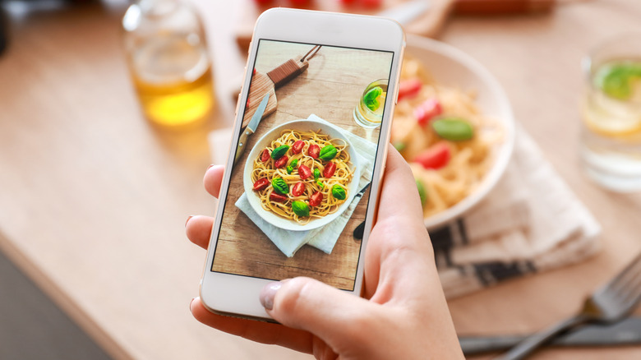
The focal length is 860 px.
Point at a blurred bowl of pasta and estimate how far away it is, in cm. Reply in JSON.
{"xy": [450, 128], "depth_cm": 86.8}
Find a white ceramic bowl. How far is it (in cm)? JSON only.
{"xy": [486, 99], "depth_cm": 91.2}
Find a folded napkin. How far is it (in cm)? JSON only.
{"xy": [516, 227], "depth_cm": 82.0}
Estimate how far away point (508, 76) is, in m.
0.973
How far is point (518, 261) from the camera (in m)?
0.811
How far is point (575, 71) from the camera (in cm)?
96.5
